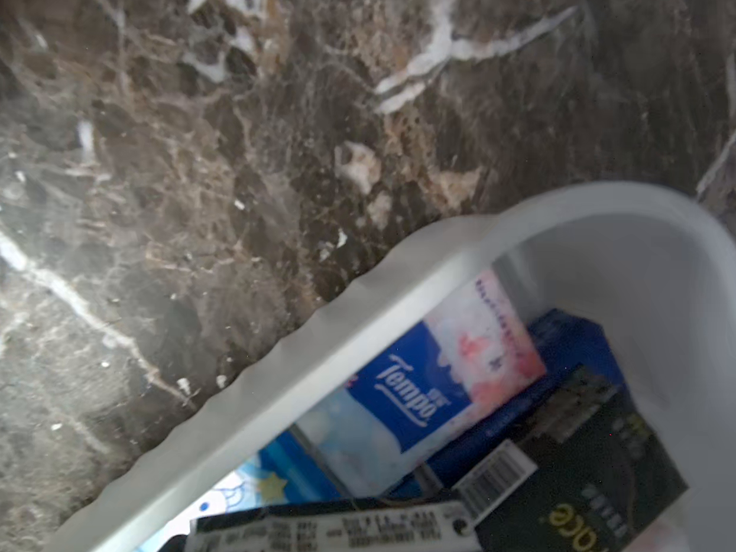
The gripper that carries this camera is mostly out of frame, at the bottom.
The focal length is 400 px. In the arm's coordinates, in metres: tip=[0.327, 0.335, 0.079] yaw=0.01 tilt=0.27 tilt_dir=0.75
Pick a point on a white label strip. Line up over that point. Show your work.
White label strip: at (327, 542)
Where the gripper would land: (325, 549)
Error right in the picture ≈ -0.002 m
Error up in the picture ≈ 0.011 m
Picture right, in the arm's axes = (cos(yaw), sin(yaw)) = (cos(0.01), sin(0.01)) = (1.000, 0.010)
Picture up, in the arm's axes = (-sin(yaw), cos(yaw)) = (-0.010, 1.000)
Move = error right × picture right + error up × picture up = -0.002 × (1.000, 0.010) + 0.011 × (-0.010, 1.000) = (-0.002, 0.011) m
Target = tip + move = (0.327, 0.335) + (-0.002, 0.011) = (0.325, 0.346) m
Distance to move = √((-0.002)² + 0.011²) = 0.011 m
Lined up to begin with (within 0.02 m)? 0.011 < 0.02, so yes
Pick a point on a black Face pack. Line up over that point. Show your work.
Black Face pack: at (585, 511)
Where the gripper would land: (325, 549)
Error right in the picture ≈ 0.077 m
Error up in the picture ≈ -0.005 m, ignoring height (the point only appears above the landing spot because of the viewpoint)
Picture right, in the arm's axes = (cos(yaw), sin(yaw)) = (cos(0.01), sin(0.01)) = (1.000, 0.010)
Picture up, in the arm's axes = (-sin(yaw), cos(yaw)) = (-0.010, 1.000)
Move = error right × picture right + error up × picture up = 0.077 × (1.000, 0.010) + (-0.005) × (-0.010, 1.000) = (0.077, -0.004) m
Target = tip + move = (0.327, 0.335) + (0.077, -0.004) = (0.404, 0.331) m
Distance to move = √(0.077² + (-0.004)²) = 0.077 m
Lined up to begin with (within 0.02 m)? 0.077 ≥ 0.02, so no
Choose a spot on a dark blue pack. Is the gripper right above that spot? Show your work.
Dark blue pack: at (567, 339)
Where the gripper would land: (325, 549)
Error right in the picture ≈ 0.090 m
Error up in the picture ≈ 0.032 m
Picture right, in the arm's axes = (cos(yaw), sin(yaw)) = (cos(0.01), sin(0.01)) = (1.000, 0.010)
Picture up, in the arm's axes = (-sin(yaw), cos(yaw)) = (-0.010, 1.000)
Move = error right × picture right + error up × picture up = 0.090 × (1.000, 0.010) + 0.032 × (-0.010, 1.000) = (0.090, 0.033) m
Target = tip + move = (0.327, 0.335) + (0.090, 0.033) = (0.417, 0.368) m
Distance to move = √(0.090² + 0.033²) = 0.096 m
Lined up (within 0.02 m)? 0.096 ≥ 0.02, so no
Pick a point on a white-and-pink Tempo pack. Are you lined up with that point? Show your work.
White-and-pink Tempo pack: at (425, 388)
Where the gripper would land: (325, 549)
Error right in the picture ≈ 0.035 m
Error up in the picture ≈ 0.025 m
Picture right, in the arm's axes = (cos(yaw), sin(yaw)) = (cos(0.01), sin(0.01)) = (1.000, 0.010)
Picture up, in the arm's axes = (-sin(yaw), cos(yaw)) = (-0.010, 1.000)
Move = error right × picture right + error up × picture up = 0.035 × (1.000, 0.010) + 0.025 × (-0.010, 1.000) = (0.035, 0.025) m
Target = tip + move = (0.327, 0.335) + (0.035, 0.025) = (0.362, 0.360) m
Distance to move = √(0.035² + 0.025²) = 0.043 m
Lined up (within 0.02 m)? 0.043 ≥ 0.02, so no
